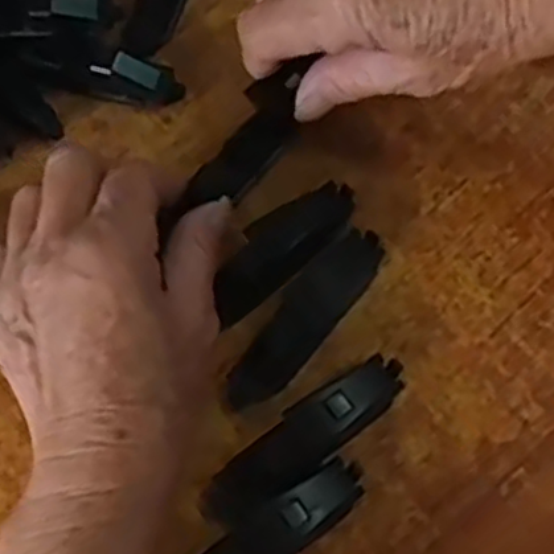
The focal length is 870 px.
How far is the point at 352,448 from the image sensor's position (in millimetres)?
323

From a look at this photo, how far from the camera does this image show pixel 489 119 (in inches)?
14.38

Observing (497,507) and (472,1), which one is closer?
(472,1)

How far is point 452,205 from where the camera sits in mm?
352

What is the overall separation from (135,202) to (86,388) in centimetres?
6.6

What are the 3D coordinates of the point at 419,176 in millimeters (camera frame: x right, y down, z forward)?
(59, -41, 358)

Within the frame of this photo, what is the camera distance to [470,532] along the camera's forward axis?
1.028 ft

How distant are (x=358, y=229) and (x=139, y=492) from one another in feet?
0.44

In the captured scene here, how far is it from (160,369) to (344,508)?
86mm

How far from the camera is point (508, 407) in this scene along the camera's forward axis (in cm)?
32.7

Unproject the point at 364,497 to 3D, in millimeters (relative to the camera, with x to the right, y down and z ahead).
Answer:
(31, 79, 317)

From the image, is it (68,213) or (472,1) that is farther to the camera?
(68,213)

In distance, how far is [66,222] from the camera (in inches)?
11.80

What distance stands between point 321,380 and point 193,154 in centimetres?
10.9

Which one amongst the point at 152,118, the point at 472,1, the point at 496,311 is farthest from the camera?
the point at 152,118

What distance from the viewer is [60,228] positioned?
0.979 feet

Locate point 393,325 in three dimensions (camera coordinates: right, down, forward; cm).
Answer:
(4.5, 1.9, 33.9)

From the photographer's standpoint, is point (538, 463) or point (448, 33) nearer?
point (448, 33)

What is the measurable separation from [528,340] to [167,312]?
0.14 meters

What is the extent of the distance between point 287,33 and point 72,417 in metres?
0.15

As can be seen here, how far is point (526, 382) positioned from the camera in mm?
330

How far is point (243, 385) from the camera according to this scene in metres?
0.33

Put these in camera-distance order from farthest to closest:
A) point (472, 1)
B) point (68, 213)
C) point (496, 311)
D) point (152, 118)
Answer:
point (152, 118), point (496, 311), point (68, 213), point (472, 1)
